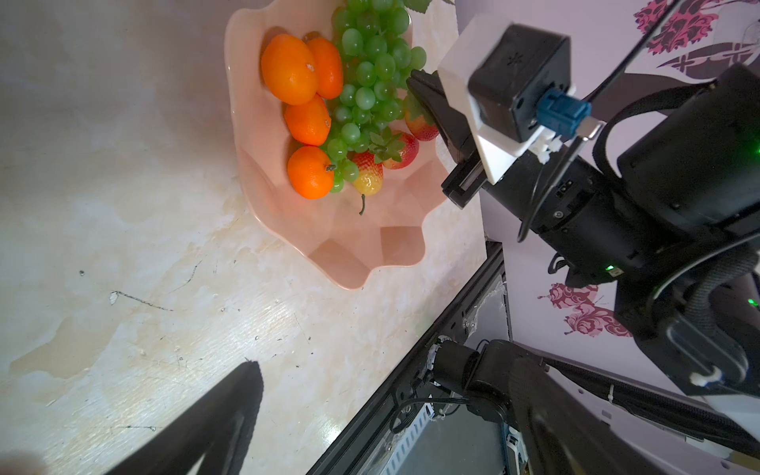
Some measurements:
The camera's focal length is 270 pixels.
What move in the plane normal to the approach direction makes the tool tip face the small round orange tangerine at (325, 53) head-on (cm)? The offset is 4.5 cm left and 10.9 cm up.
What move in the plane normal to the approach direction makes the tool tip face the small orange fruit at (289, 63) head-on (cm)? The offset is 6.4 cm left and 10.0 cm up.
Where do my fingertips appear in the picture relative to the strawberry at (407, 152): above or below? In the picture, the fingertips are below the strawberry at (407, 152).
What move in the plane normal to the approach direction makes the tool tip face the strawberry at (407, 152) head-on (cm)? The offset is 2.7 cm right and 2.8 cm up.
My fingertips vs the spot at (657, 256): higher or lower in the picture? The fingertips are lower in the picture.
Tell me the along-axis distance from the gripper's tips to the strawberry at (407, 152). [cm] 22.3 cm along the approach axis.
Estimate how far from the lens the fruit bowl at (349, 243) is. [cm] Roughly 26.3 cm from the viewpoint.
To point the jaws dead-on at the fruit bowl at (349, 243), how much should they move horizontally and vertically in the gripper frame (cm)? In the gripper's own frame, pointing the fingers straight at the fruit bowl at (349, 243) calls for a shift of 3.2 cm left and 4.3 cm down.
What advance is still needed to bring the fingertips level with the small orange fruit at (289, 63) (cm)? Close to 14.9 cm.
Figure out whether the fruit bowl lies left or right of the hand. Left, as far as I can tell.
